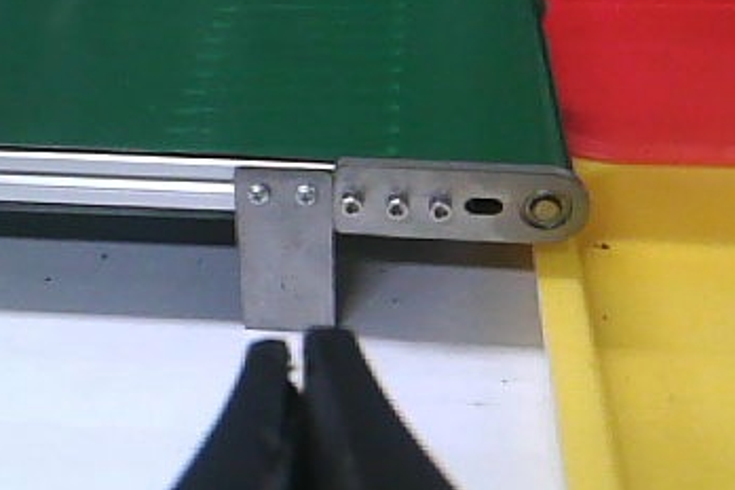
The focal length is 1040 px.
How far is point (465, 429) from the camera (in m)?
0.330
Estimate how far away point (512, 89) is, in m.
0.377
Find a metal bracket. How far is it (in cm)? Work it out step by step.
Position in the image: (286, 231)
Edge pixels: (238, 248), (331, 246)
Span in pixels = sqrt((331 - 238)^2 + (248 - 246)^2) = 93 px
Real span: about 3.2 cm
Depth = focal length * real span / span in pixels = 1040 * 3.2 / 93 = 35.8 cm
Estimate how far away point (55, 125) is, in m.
0.363
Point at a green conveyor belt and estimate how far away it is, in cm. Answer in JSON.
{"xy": [108, 62], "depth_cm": 40.4}
